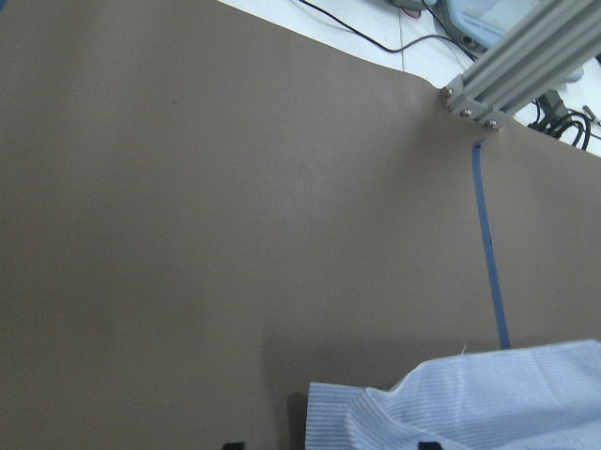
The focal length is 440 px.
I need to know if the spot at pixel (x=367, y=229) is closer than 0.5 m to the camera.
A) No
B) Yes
B

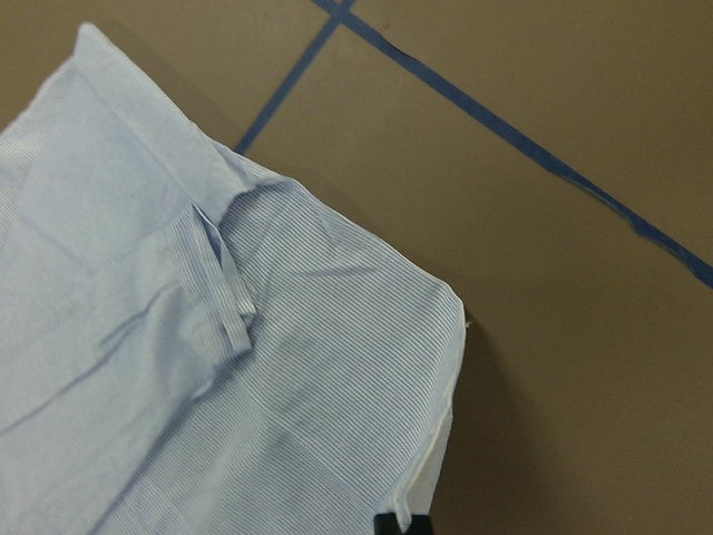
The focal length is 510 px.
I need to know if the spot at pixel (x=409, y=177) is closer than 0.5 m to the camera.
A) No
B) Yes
B

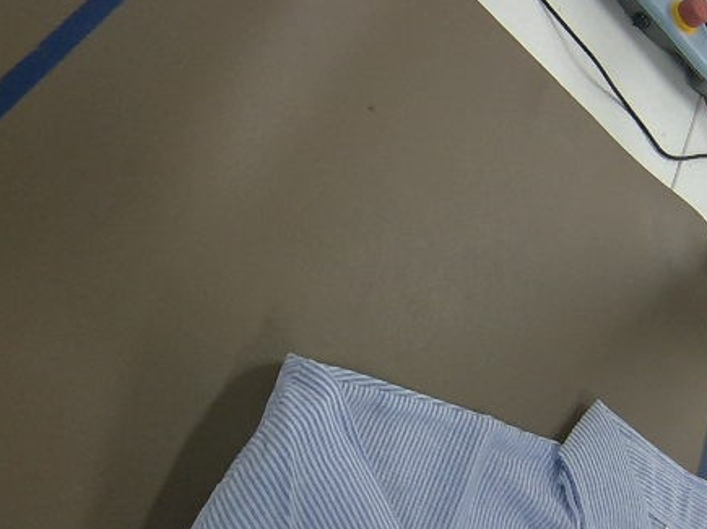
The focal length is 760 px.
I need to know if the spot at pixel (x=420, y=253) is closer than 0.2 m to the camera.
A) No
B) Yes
A

